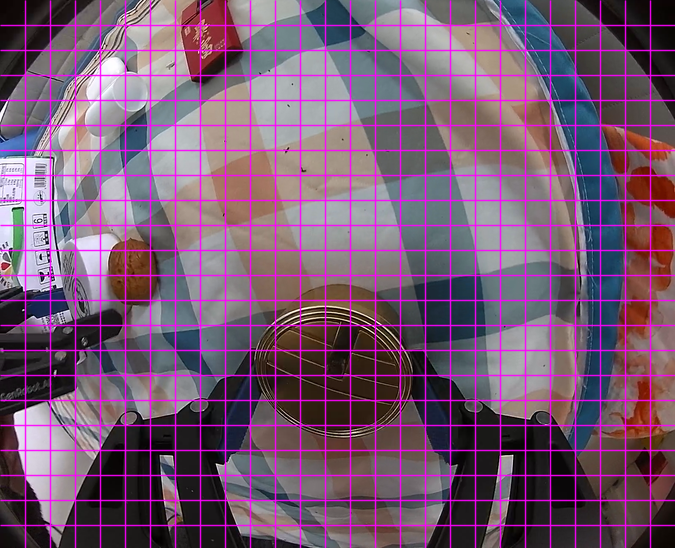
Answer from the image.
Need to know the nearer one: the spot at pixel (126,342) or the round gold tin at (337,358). the round gold tin at (337,358)
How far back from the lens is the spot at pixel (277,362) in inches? around 4.3 inches
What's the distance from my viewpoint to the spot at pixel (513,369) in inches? around 5.0 inches
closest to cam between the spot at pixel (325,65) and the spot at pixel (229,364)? the spot at pixel (325,65)
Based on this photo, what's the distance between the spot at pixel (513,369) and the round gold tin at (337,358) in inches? around 4.5 inches
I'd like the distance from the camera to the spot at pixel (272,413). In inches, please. around 6.5 inches
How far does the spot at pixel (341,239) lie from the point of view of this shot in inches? around 5.0 inches
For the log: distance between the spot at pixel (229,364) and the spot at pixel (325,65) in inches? around 7.8 inches
